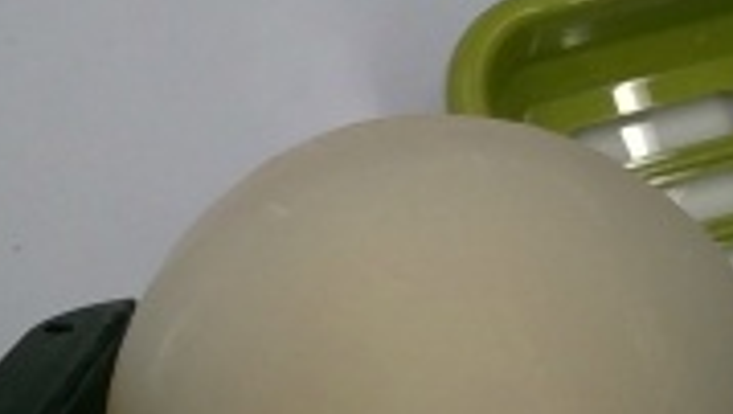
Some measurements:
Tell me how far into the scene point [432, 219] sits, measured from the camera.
7.2 cm
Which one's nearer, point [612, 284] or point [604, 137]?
Point [612, 284]
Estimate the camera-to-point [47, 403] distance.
7.2 cm
